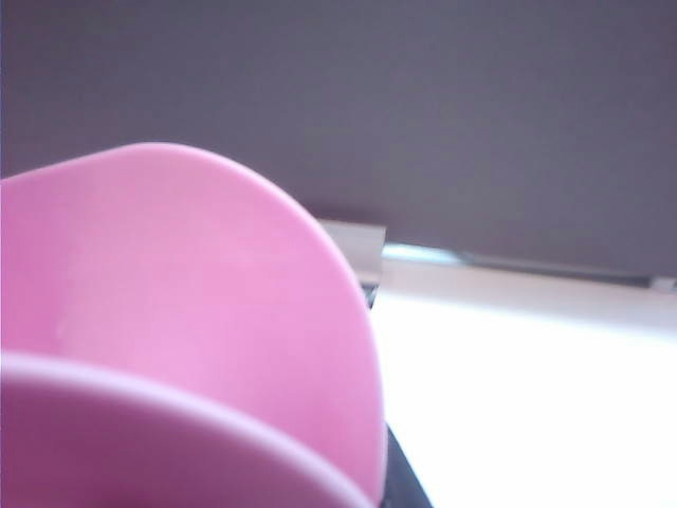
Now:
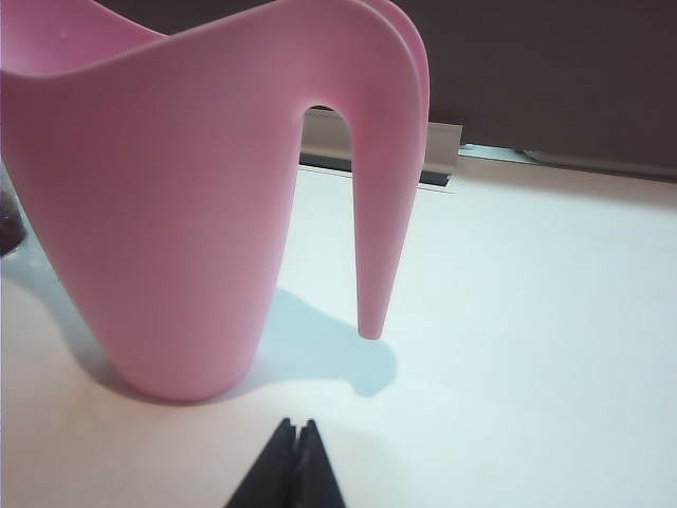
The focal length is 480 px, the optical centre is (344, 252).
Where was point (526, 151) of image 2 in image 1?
[458, 252]
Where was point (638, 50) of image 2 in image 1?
[574, 147]
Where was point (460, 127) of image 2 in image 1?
[383, 230]
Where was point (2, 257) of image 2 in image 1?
out of view
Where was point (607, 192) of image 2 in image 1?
[554, 304]
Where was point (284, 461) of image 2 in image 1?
on the gripper
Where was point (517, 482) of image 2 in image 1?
out of view
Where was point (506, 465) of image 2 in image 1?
out of view
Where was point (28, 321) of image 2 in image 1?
out of view
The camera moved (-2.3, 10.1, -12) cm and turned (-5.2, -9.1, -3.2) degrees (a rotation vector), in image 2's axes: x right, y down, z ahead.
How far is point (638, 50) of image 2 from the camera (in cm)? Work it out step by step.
Match in image 1: (574, 147)
Lens distortion: small
Corrected for the turn = (574, 147) rotated by (5.2, 9.1, 3.2) degrees = (692, 104)
Shift in x = 692 - 638 = 54 px
Pixels from centre = 692 - 344 = 348 px
Depth = (focal length * move right - pixels from centre * move ahead) / shift = (480 * (-2.3) - 348 * (-12)) / 54 = (-1104 - (-4176)) / 54 = 3072 / 54 = 56.9 cm
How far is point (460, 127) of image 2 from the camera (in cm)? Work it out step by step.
Match in image 1: (383, 230)
Lens distortion: small
Corrected for the turn = (383, 230) rotated by (5.2, 9.1, 3.2) degrees = (465, 189)
Shift in y = 189 - 127 = 62 px
Pixels from centre = 189 - 252 = -63 px
Depth = (focal length * move down - pixels from centre * move ahead) / shift = (480 * 10.1 - (-63) * (-12)) / 62 = (4848 - 756) / 62 = 4092 / 62 = 66.0 cm
